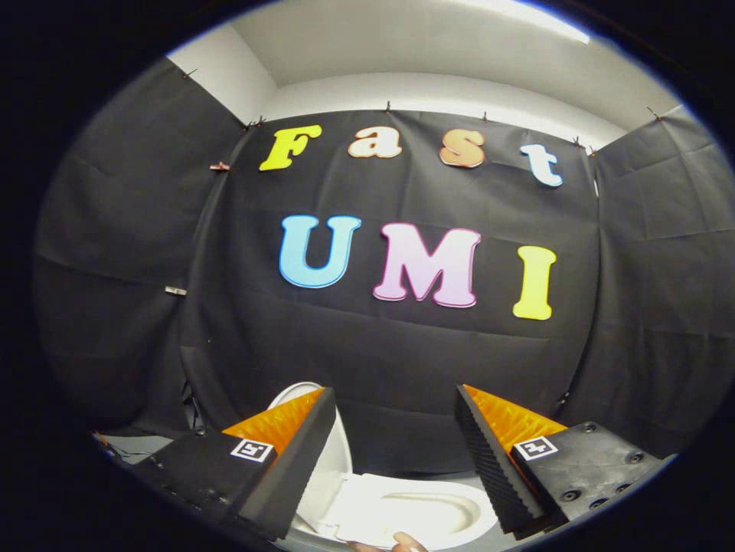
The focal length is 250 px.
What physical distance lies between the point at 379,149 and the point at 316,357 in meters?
1.023

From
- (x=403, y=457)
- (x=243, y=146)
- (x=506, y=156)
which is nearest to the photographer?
(x=403, y=457)

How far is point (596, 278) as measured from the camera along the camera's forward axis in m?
0.686

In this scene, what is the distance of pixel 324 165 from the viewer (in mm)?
1022

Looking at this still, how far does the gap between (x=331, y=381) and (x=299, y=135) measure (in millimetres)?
1353

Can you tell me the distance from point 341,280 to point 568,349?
35.84 inches

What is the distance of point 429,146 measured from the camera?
94.5 centimetres

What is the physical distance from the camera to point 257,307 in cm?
93.8

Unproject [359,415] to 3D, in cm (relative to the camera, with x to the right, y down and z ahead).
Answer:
(-4.5, 57.4, 78.1)

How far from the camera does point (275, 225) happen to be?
3.261 feet

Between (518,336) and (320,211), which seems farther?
(320,211)

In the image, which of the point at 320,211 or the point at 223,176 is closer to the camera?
the point at 320,211

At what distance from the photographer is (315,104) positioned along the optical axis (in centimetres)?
122.5

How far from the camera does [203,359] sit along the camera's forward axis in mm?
953

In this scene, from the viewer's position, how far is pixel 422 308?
2.647ft

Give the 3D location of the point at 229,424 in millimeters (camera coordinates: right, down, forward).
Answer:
(-767, 864, 941)

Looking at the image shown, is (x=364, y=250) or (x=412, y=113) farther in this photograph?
(x=412, y=113)

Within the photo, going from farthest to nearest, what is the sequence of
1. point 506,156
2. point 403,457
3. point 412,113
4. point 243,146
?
point 243,146
point 412,113
point 506,156
point 403,457

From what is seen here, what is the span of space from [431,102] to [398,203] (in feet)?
2.787

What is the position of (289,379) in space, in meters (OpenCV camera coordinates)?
(-0.316, 0.452, 0.864)

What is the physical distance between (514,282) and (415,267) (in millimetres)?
358

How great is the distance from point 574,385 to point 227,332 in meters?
1.484

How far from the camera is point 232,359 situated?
3.093 ft
